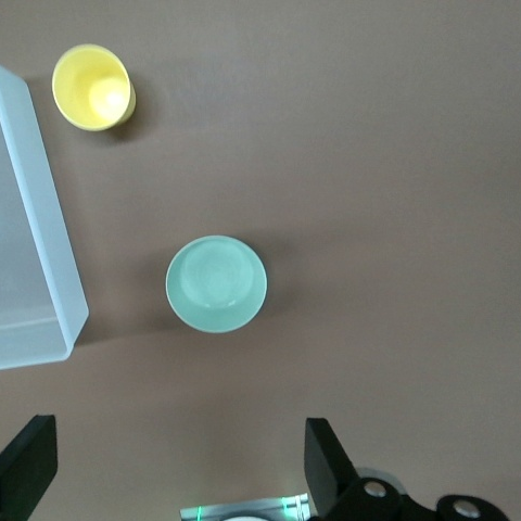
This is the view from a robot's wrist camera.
<question>Would you be wrong to say the plain yellow plastic cup at <93, 87> is in neither the centre nor the right of the picture?</question>
<answer>No.</answer>
<question>If the plain yellow plastic cup at <93, 87> is the target, which direction of camera turn would correct the aim, left or right?</question>
<answer>Left.</answer>
